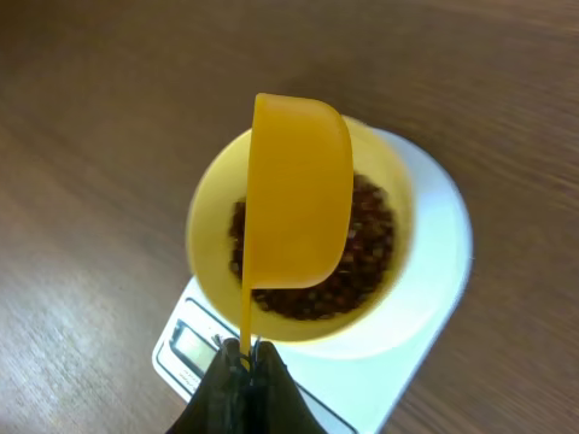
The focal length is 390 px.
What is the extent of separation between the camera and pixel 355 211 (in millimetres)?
228

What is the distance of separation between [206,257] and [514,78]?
0.229 metres

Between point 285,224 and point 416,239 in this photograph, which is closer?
point 285,224

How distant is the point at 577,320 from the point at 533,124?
118 millimetres

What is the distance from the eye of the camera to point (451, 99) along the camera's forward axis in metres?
0.277

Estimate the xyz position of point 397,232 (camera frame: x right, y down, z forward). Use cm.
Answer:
(5.6, 0.8, 21.1)

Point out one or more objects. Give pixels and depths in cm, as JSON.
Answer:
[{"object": "yellow scoop", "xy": [296, 206], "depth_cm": 10.1}]

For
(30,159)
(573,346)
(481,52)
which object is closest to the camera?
(573,346)

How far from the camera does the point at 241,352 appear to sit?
8.8 centimetres

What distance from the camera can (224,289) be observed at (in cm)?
21.3

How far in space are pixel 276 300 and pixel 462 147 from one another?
0.158 m

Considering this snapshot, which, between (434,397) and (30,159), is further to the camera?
(30,159)

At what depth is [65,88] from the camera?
0.427 m

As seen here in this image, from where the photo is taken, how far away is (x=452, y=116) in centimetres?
27.4

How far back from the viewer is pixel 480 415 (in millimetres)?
224

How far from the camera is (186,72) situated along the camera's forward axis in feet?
1.211

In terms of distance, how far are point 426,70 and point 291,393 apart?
278 millimetres

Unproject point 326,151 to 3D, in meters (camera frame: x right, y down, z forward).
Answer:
(0.010, -0.018, 0.106)
